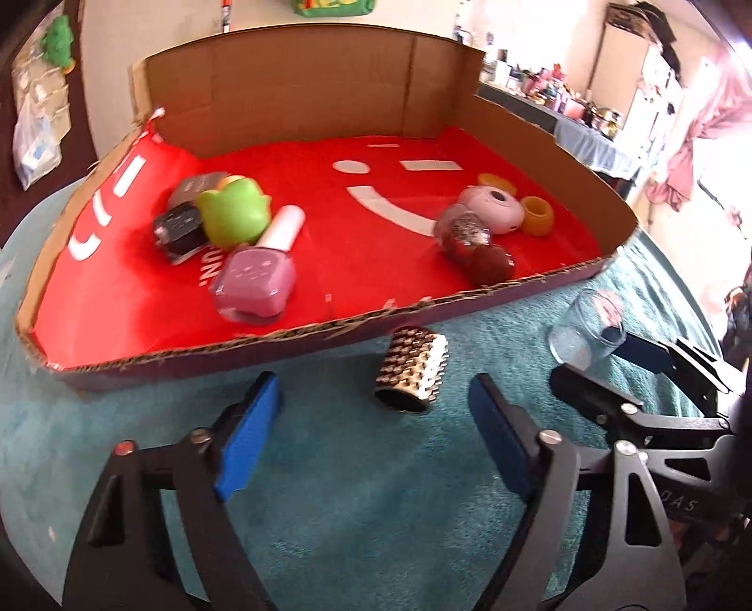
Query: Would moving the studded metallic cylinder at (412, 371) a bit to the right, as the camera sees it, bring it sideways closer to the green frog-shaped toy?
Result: no
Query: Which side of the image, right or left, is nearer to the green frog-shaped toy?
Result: left
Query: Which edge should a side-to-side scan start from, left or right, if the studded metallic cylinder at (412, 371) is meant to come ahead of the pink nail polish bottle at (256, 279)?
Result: right
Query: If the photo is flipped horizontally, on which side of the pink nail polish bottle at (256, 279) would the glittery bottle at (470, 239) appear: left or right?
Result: left
